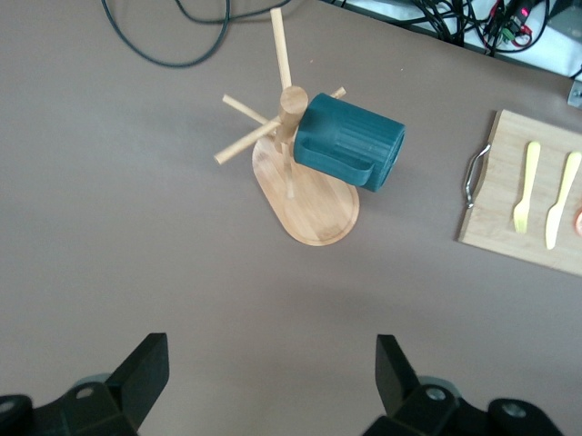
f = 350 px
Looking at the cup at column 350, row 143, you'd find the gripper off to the left in this shot.
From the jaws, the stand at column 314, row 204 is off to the right as seen in the photo.
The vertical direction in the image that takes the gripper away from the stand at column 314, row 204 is down.
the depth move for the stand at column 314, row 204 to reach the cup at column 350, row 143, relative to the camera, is closer
